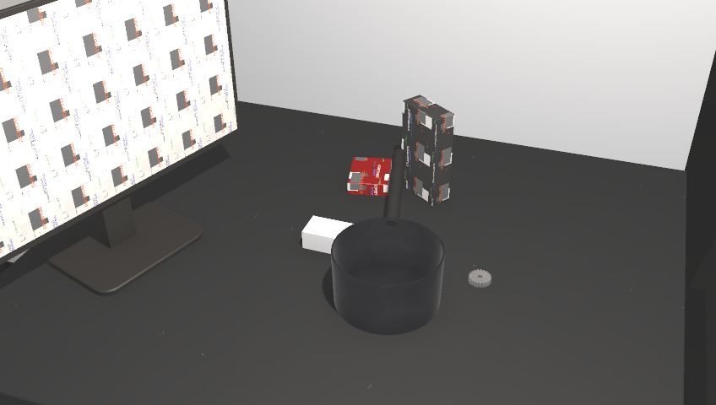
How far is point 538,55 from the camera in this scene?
1657 millimetres

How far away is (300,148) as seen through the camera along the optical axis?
5.350ft

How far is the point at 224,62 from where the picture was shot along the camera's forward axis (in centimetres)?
138.9

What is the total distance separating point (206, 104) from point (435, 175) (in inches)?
16.57

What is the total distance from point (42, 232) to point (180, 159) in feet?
0.902

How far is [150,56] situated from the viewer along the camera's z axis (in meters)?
1.253

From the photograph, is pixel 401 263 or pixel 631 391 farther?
pixel 401 263

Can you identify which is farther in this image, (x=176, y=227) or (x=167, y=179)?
(x=167, y=179)

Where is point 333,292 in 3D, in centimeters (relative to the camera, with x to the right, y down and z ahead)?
(-3.7, 13.8, 121.8)

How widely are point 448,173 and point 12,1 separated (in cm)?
154.0

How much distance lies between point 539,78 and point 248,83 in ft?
2.290

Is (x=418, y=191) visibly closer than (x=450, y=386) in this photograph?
No

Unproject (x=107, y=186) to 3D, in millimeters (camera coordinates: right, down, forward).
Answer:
(-400, -26, 1271)

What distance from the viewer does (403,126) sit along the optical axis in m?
1.442

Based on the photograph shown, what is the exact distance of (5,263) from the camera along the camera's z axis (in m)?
2.555

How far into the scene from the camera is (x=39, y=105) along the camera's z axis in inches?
44.16

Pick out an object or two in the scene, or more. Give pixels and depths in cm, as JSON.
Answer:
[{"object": "pot", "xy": [387, 263], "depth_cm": 130.3}, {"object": "gear", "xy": [480, 278], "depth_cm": 126.5}]

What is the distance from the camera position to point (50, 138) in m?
1.155
